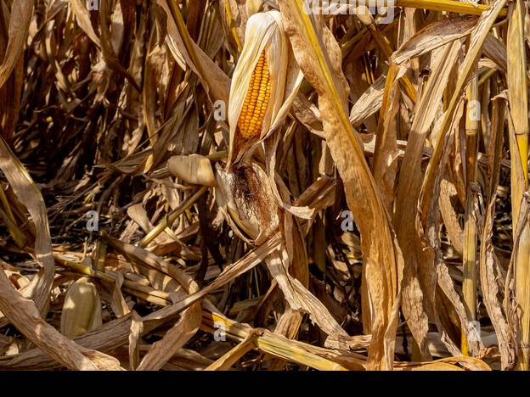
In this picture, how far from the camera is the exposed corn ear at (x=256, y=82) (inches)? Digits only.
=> 67.6
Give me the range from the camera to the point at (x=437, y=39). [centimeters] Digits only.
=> 177.0
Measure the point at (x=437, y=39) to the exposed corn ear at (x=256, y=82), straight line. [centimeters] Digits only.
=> 25.5
